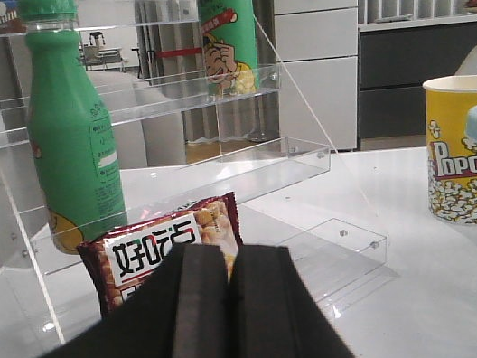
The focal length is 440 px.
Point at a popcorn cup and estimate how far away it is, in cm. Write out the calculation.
Location: (465, 151)
Endpoints: (471, 75), (471, 223)
Apparent size = 223 - 75 = 148 px
Physical size ~ 19.7 cm
Distance from the camera = focal length * physical size / apparent size = 440 * 19.7 / 148 = 58.6 cm
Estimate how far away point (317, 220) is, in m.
0.629
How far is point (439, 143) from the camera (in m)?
0.557
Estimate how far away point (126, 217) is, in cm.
37.9
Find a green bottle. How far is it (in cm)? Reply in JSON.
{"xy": [72, 132], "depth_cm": 34.5}
